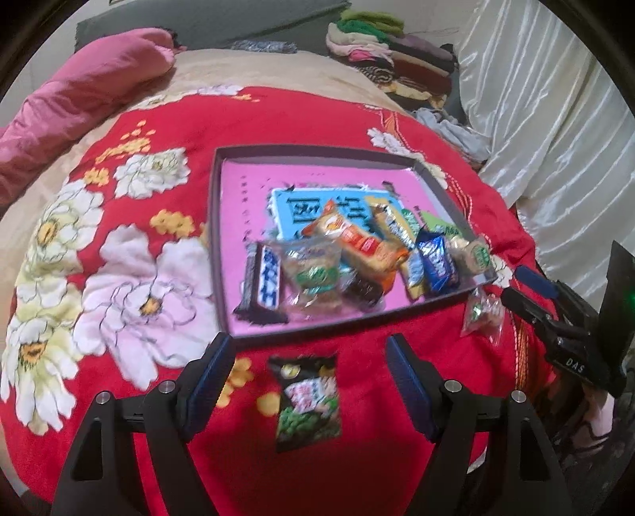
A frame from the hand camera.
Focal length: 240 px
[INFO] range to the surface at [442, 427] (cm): 5.7
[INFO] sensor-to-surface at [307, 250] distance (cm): 18.9
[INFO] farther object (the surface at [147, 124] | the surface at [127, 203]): surface at [147, 124]
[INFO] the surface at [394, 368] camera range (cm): 9.9
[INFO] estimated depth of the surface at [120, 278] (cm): 17.9
